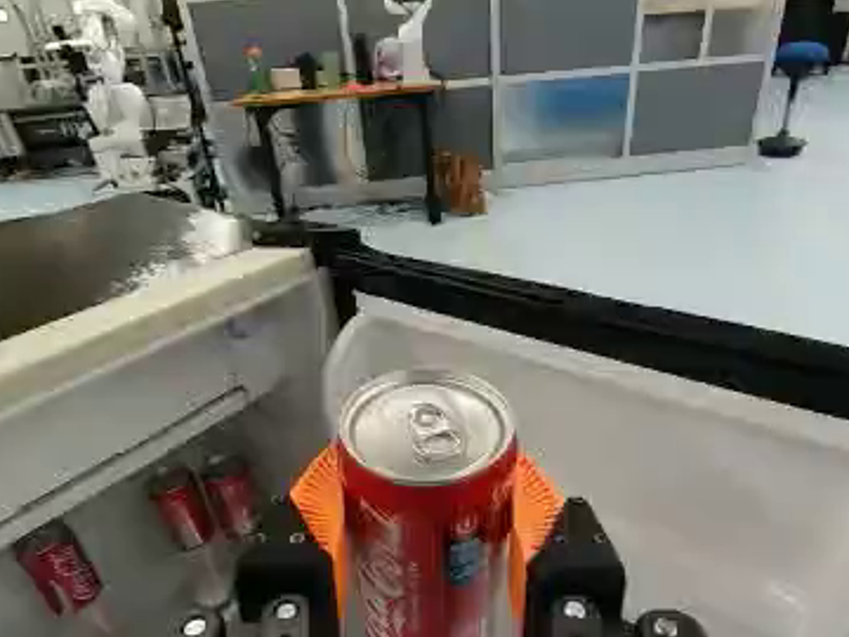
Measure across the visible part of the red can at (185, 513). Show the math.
Physical size ≈ 10.5 cm
Edge pixels: (165, 473), (201, 545)
Apparent size = √((201 - 165)² + (545 - 473)²) = 80 px
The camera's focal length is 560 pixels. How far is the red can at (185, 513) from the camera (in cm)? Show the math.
Depth = focal length · physical size / apparent size = 560 · 10.5 / 80 = 73.5 cm
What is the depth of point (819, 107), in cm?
564.5
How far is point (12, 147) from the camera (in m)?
4.95
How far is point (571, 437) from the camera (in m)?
0.40
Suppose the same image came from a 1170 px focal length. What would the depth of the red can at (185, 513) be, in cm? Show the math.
Depth = focal length · physical size / apparent size = 1170 · 10.5 / 80 = 153.6 cm
